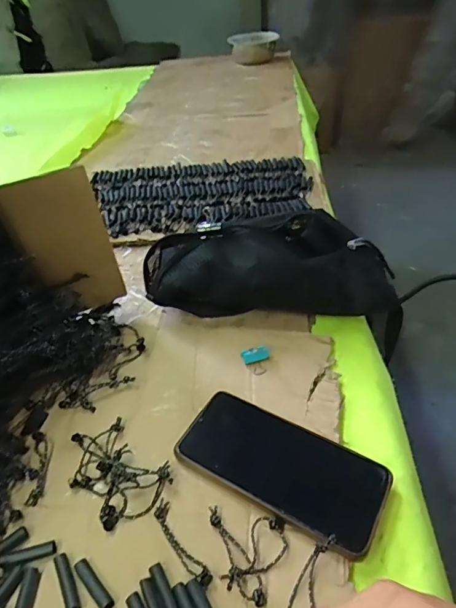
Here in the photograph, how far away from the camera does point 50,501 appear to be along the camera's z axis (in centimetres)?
33.4

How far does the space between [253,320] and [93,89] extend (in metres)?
1.192

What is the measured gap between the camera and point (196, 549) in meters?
0.301

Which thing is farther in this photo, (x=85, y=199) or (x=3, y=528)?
(x=85, y=199)

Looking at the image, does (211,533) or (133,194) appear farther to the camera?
(133,194)

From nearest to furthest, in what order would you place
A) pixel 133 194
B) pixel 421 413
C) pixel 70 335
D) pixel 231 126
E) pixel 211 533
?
pixel 211 533
pixel 70 335
pixel 133 194
pixel 231 126
pixel 421 413

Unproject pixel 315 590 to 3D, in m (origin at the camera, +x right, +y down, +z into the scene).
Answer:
(0.058, 0.190, 0.281)

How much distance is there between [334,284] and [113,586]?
33.1cm

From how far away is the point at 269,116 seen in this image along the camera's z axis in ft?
3.287

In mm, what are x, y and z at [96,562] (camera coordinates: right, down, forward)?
(-93, 182, 298)

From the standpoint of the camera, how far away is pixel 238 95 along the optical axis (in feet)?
3.637

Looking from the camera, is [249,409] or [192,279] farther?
[192,279]

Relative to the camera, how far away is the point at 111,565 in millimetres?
296

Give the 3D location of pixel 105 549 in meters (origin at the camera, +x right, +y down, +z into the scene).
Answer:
(-0.088, 0.176, 0.304)

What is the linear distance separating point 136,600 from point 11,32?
2.224m

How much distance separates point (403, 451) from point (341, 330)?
0.143m

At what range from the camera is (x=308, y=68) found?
2.345m

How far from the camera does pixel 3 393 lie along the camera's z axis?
376mm

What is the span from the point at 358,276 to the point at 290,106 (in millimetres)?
760

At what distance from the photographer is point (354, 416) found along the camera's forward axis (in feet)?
1.278

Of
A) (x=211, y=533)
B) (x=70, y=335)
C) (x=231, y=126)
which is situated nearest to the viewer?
(x=211, y=533)

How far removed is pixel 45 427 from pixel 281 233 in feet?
0.982

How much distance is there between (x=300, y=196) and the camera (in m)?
0.682
